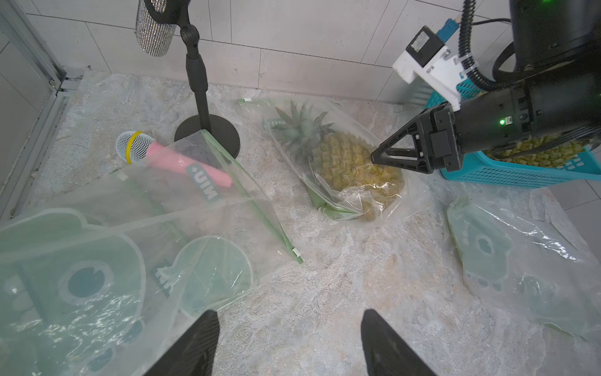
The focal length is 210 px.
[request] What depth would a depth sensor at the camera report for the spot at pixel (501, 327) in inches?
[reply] 14.1 inches
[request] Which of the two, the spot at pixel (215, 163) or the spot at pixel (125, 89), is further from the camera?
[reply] the spot at pixel (125, 89)
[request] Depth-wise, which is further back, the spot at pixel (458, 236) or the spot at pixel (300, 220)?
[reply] the spot at pixel (458, 236)
